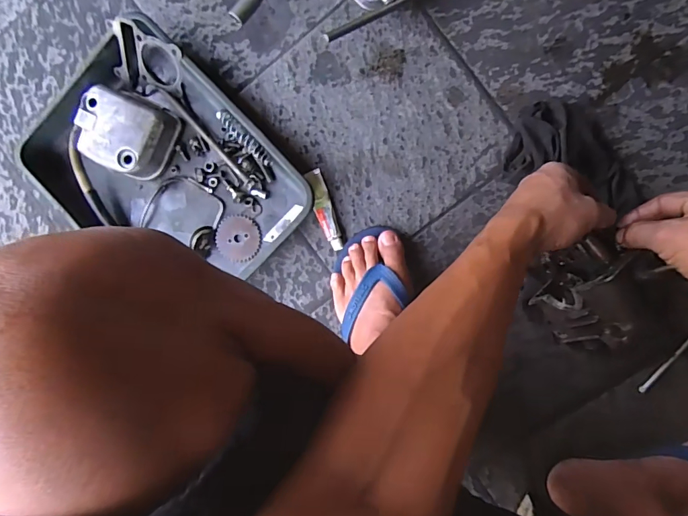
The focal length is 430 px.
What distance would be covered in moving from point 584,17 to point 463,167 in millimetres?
225

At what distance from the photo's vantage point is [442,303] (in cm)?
28.3

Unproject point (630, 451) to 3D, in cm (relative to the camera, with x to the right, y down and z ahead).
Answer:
(35.0, 23.6, 50.4)

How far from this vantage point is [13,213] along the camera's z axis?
0.662 metres

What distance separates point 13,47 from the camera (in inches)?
25.21

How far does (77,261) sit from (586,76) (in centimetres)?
56.2

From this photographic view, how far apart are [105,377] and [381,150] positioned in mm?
454

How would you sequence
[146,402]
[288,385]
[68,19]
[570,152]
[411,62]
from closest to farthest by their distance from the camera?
[146,402] → [288,385] → [570,152] → [411,62] → [68,19]

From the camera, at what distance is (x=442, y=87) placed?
53.5cm

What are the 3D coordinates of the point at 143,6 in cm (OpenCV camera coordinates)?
(-27.7, -34.9, 60.1)

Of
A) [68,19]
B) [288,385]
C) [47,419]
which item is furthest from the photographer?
[68,19]

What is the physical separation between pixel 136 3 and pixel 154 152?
21.8cm

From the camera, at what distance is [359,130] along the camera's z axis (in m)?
0.559

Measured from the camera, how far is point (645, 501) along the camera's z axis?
1.391ft

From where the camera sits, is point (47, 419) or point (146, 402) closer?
point (47, 419)

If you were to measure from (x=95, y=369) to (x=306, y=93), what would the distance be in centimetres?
48.5

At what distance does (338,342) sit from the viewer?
11.73 inches

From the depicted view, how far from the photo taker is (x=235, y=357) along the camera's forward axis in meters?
0.214

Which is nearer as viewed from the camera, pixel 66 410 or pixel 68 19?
pixel 66 410

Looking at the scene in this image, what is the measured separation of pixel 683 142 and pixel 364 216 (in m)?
0.392

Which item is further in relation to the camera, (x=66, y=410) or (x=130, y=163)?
(x=130, y=163)

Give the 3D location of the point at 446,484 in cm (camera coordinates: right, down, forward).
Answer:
(5.7, 12.6, 23.4)

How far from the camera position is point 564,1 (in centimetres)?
50.3
